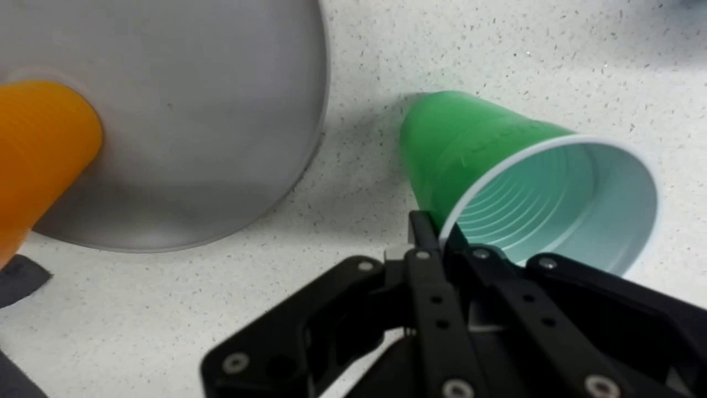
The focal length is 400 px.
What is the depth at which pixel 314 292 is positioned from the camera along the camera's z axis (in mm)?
107

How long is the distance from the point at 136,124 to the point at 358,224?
165 millimetres

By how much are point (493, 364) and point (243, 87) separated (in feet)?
0.710

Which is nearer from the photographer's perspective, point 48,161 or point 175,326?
point 48,161

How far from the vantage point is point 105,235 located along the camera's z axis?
0.287m

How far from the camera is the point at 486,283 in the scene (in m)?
0.110

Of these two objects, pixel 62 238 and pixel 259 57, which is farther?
pixel 62 238

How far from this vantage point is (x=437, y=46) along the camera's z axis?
0.247 metres

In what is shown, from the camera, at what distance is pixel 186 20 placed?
0.230m

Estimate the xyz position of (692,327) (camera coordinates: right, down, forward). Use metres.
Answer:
(0.077, 0.031, 0.093)

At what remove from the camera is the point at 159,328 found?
13.64 inches

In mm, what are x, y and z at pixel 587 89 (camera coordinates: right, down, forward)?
(151, -69, 265)

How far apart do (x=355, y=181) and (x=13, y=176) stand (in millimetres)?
188

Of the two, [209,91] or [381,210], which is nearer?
[209,91]

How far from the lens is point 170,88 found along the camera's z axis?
24.7 centimetres

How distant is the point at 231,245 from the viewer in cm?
31.0

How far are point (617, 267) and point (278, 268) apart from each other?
0.764 ft

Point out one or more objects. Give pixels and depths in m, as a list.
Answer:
- green cup (469, 148): 0.155 m
